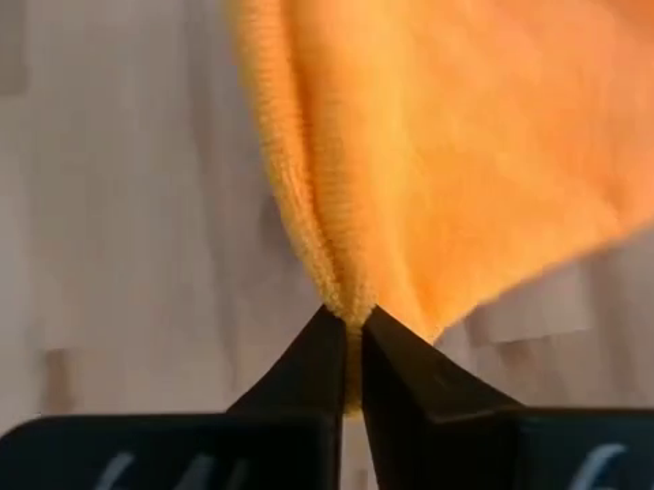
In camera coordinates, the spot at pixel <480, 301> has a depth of 15.9cm.
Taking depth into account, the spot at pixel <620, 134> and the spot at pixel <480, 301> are 8.1cm apart.
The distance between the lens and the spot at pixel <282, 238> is 18.1cm.
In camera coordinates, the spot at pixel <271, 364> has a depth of 17.2cm.
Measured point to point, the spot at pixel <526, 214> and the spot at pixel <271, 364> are 11.0cm apart.
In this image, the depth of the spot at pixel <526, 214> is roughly 15.9cm.
